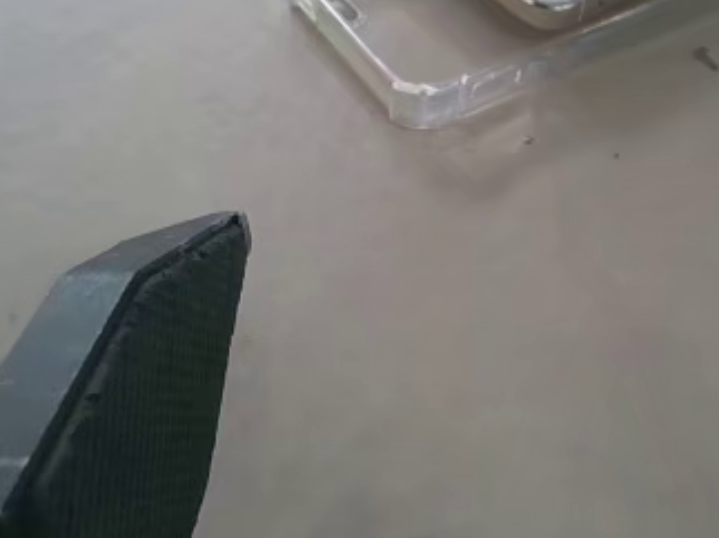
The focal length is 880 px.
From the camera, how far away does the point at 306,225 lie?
0.165 metres

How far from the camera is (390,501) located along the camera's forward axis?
0.131 metres

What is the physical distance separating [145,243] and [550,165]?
104mm

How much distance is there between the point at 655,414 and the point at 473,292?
0.123 ft

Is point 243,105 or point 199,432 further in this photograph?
point 243,105

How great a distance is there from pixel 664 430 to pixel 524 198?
0.172ft

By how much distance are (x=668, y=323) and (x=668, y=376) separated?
0.44 inches

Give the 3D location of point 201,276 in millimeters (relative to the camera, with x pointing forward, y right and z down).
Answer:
(90, -15, 1)

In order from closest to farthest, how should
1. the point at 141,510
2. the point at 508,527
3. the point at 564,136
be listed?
the point at 141,510 → the point at 508,527 → the point at 564,136

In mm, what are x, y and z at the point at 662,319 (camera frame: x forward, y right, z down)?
(150, 53, 9)

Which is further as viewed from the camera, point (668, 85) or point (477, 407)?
point (668, 85)

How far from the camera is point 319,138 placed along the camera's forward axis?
0.179 metres

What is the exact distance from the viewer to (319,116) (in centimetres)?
18.3

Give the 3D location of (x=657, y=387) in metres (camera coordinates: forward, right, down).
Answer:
(0.142, 0.049, 0.020)

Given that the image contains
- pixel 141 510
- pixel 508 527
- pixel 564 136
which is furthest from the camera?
pixel 564 136

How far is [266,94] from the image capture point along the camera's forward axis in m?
0.188

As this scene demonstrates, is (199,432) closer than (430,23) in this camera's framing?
Yes

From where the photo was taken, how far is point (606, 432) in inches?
5.40

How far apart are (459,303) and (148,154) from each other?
0.226ft

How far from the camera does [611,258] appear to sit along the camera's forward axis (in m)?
0.159

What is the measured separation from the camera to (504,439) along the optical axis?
138 millimetres

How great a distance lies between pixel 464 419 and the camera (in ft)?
0.461

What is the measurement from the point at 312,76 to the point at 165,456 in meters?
0.126
